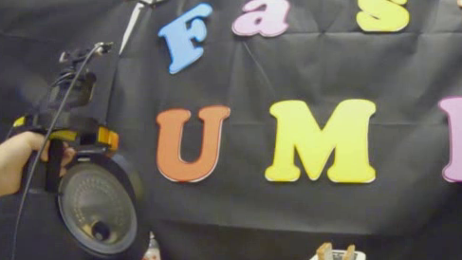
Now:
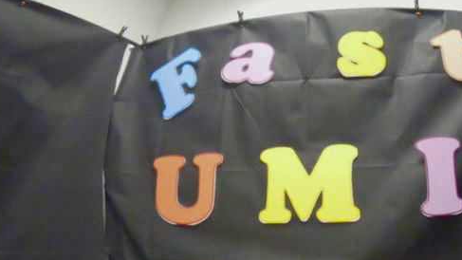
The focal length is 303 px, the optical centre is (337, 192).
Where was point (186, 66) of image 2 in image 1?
[196, 21]
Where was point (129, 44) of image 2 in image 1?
[138, 3]
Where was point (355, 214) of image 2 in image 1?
[369, 175]
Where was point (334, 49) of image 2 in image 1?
[354, 4]
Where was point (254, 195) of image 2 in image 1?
[261, 151]
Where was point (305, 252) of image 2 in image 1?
[314, 215]
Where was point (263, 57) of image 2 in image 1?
[277, 10]
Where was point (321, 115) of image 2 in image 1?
[337, 68]
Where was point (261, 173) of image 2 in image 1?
[270, 127]
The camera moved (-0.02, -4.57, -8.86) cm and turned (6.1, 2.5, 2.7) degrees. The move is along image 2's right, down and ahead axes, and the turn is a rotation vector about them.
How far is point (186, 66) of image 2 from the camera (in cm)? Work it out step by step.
Match in image 1: (196, 21)
Lens distortion: too large to triangulate
Estimated depth ≈ 111.9 cm
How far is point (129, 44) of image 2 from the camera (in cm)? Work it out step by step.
Match in image 1: (138, 3)
Lens distortion: too large to triangulate
Estimated depth ≈ 107.6 cm
